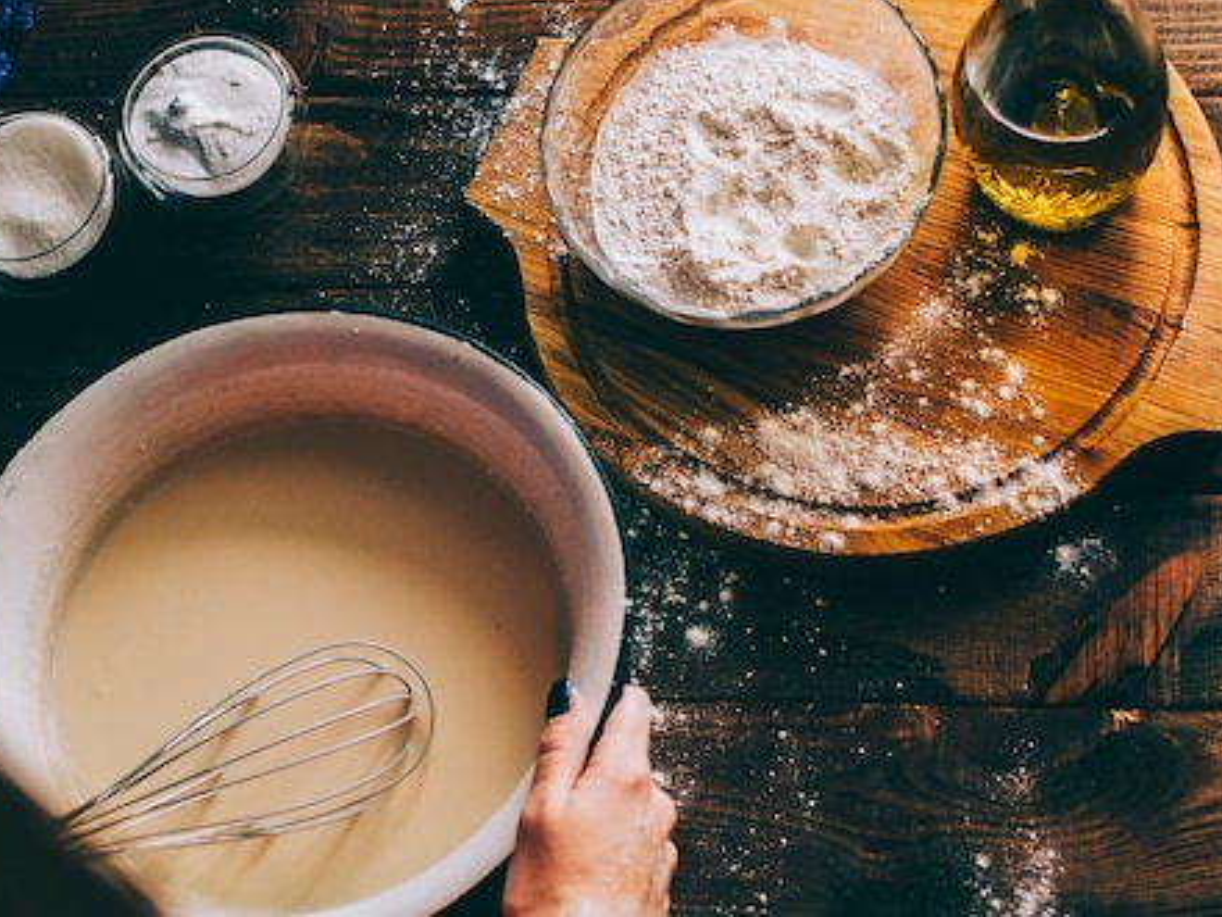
Find the depth of the glass jar of sugar at pixel (209, 123). [centimeters]
=> 107 centimeters
What depth would a depth sensor at the camera report for the metal whisk at pixel (270, 757)? [centimeters]
=> 99 centimeters
Work out how far the surface at (720, 184) is from the camera's viewpoint. [centimeters]
=> 102 centimeters
Find the real distance, not the image one, between the metal whisk at pixel (270, 757) and the glass bowl of flour at pixel (742, 140). [centimeters]
=> 33 centimeters
How far from the camera would you say the glass bowl of flour at pixel (742, 140) is? [centimeters]
=> 103 centimeters
